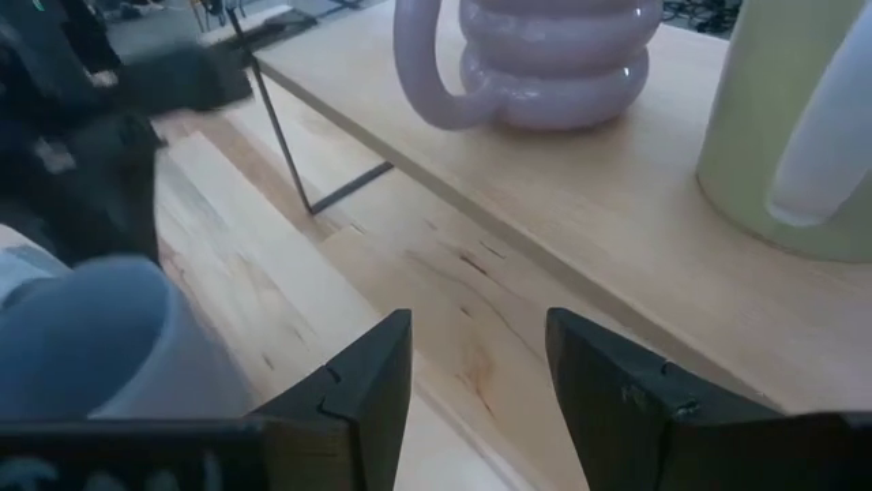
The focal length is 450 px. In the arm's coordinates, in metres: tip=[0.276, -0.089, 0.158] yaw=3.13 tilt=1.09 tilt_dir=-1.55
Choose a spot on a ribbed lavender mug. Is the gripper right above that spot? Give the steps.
Ribbed lavender mug: pixel (555, 53)
Where the gripper would land: (479, 383)
Offset right in the picture ~ 0.038 m
Offset up in the picture ~ 0.116 m
Picture right, in the arm's axes = (cos(yaw), sin(yaw)) = (cos(3.13), sin(3.13)) = (-1.000, 0.012)
Picture up, in the arm's axes = (-sin(yaw), cos(yaw)) = (-0.012, -1.000)
Move = offset right * picture right + offset up * picture up = 0.038 * (-1.000, 0.012) + 0.116 * (-0.012, -1.000) = (-0.039, -0.116) m
Target = tip + move = (0.276, -0.089) + (-0.039, -0.116) = (0.237, -0.205) m
Distance to move = sqrt((-0.039)**2 + (-0.116)**2) = 0.122 m
Lined up (within 0.02 m)? 0.122 >= 0.02, so no
